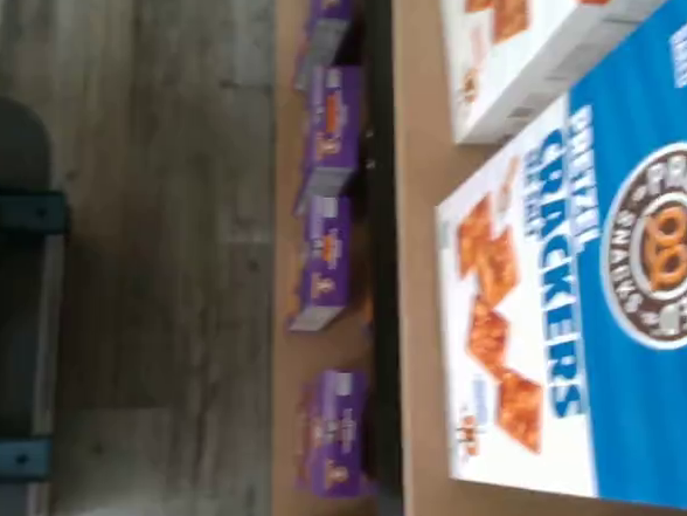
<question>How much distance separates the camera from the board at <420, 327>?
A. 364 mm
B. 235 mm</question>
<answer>A</answer>
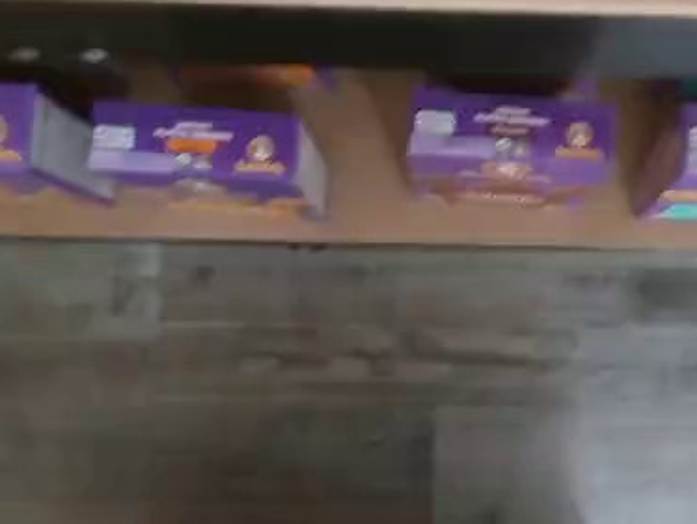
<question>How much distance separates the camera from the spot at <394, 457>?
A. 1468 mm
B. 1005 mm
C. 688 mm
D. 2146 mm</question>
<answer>B</answer>
